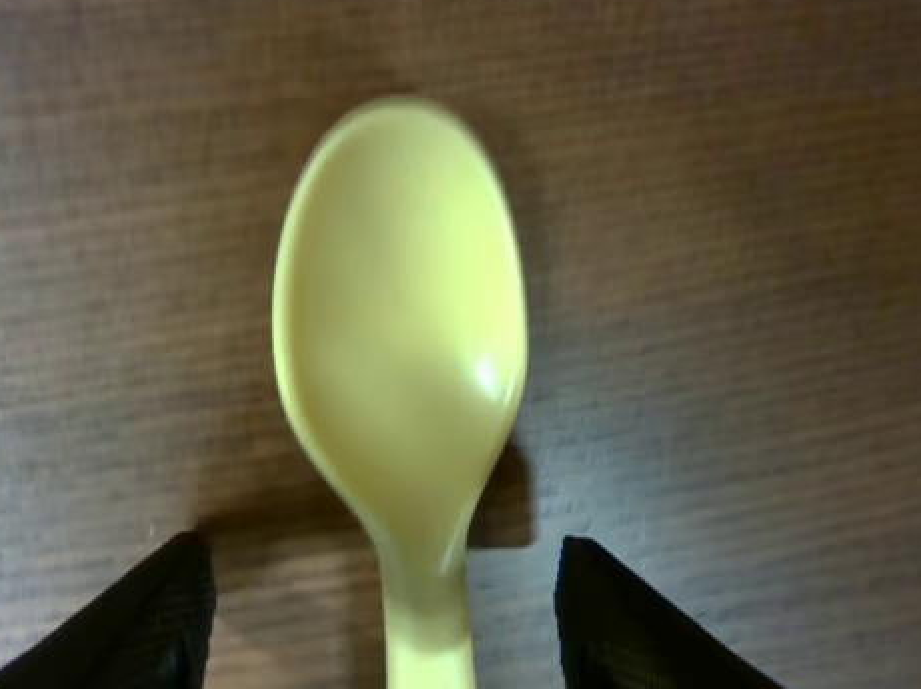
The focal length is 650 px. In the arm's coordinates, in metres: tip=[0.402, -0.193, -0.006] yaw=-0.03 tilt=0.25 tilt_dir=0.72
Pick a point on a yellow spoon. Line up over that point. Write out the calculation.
Yellow spoon: pixel (400, 306)
Where the gripper would land: (382, 565)
Offset right in the image: about 0.002 m
Offset up in the image: about 0.040 m
Image right, in the arm's axes = (cos(yaw), sin(yaw)) = (cos(-0.03), sin(-0.03)) = (1.000, -0.030)
Image up, in the arm's axes = (-sin(yaw), cos(yaw)) = (0.030, 1.000)
Move = offset right * image right + offset up * image up = 0.002 * (1.000, -0.030) + 0.040 * (0.030, 1.000) = (0.003, 0.040) m
Target = tip + move = (0.402, -0.193) + (0.003, 0.040) = (0.405, -0.153) m
Length of the move = sqrt(0.003^2 + 0.040^2) = 0.040 m
Lined up before the move (within 0.02 m)? 0.040 >= 0.02, so no
